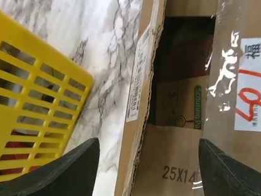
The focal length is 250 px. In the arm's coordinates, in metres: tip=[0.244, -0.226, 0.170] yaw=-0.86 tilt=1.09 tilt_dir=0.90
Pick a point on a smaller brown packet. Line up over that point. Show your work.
Smaller brown packet: at (178, 104)
Going straight down, the gripper lands at: (177, 148)
Gap right in the image ≈ -0.005 m
Gap up in the image ≈ 0.044 m
Image right, in the arm's axes = (cos(yaw), sin(yaw)) = (cos(-0.86), sin(-0.86)) = (0.652, -0.758)
Image up, in the arm's axes = (-sin(yaw), cos(yaw)) = (0.758, 0.652)
Move = gap right * image right + gap up * image up = -0.005 * (0.652, -0.758) + 0.044 * (0.758, 0.652) = (0.030, 0.032) m
New position = tip + move = (0.244, -0.226) + (0.030, 0.032) = (0.274, -0.194) m
Length of the move = sqrt(0.030^2 + 0.032^2) = 0.044 m
Lined up to begin with (within 0.02 m)? 0.044 >= 0.02, so no
